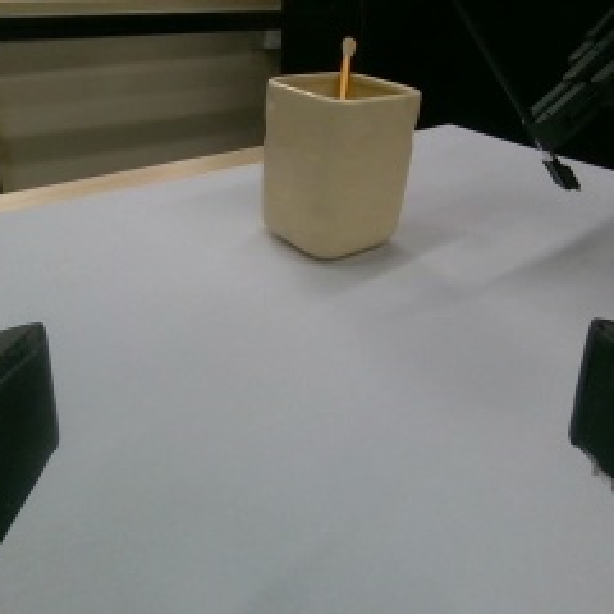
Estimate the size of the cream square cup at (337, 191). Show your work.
Actual size ≈ 10.2 cm
Edges: (335, 258), (342, 102)
Size in the image = sqrt((342 - 335)^2 + (258 - 102)^2) = 156 px
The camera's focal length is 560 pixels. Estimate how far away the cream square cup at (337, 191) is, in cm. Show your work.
Distance = focal length * actual size / size in the image = 560 * 10.2 / 156 = 36.6 cm
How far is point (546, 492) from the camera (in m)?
0.224
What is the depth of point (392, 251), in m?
0.405
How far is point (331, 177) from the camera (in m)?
0.349
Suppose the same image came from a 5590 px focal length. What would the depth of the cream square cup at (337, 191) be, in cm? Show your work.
Distance = focal length * actual size / size in the image = 5590 * 10.2 / 156 = 365.5 cm
